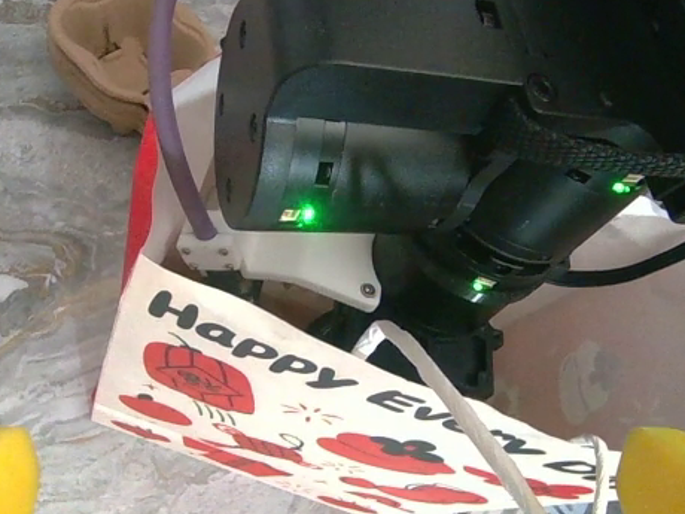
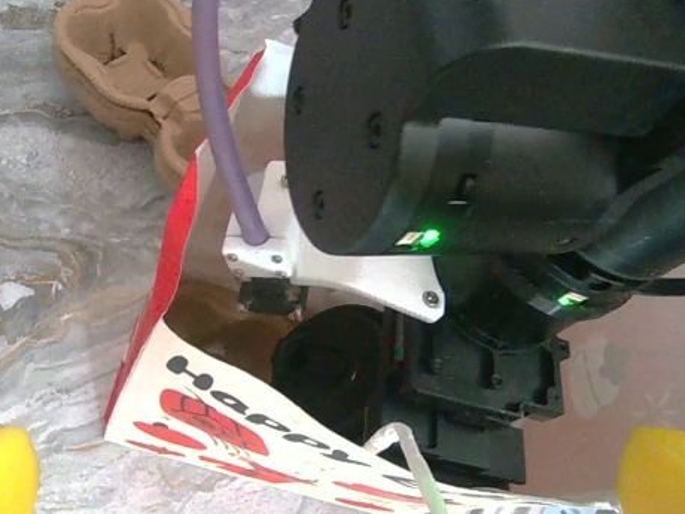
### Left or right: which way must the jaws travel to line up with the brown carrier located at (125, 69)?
left

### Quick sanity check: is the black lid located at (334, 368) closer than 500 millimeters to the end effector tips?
yes

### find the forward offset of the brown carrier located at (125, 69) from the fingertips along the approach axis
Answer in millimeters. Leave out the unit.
403

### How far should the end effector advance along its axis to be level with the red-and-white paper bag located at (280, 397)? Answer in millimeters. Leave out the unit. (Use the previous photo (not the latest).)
110

